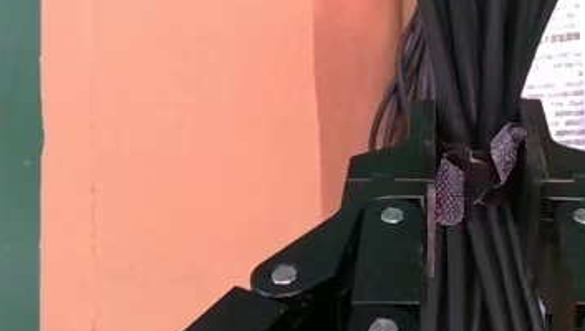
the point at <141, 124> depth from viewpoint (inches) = 15.4
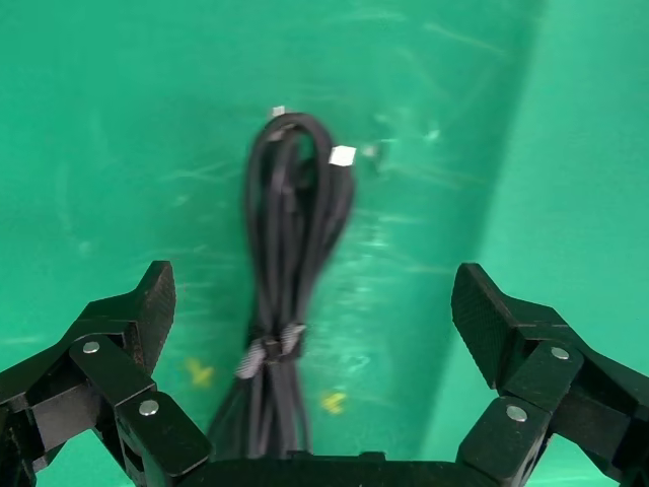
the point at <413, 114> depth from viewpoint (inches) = 7.6
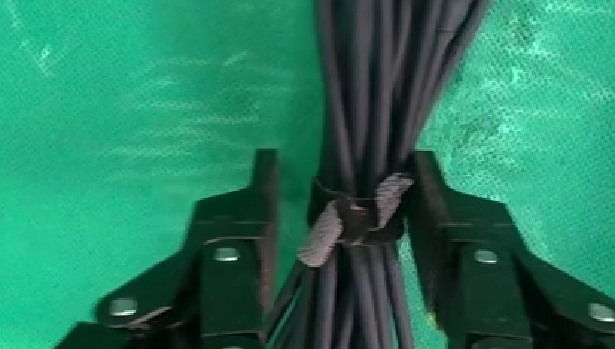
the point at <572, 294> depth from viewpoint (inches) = 4.4
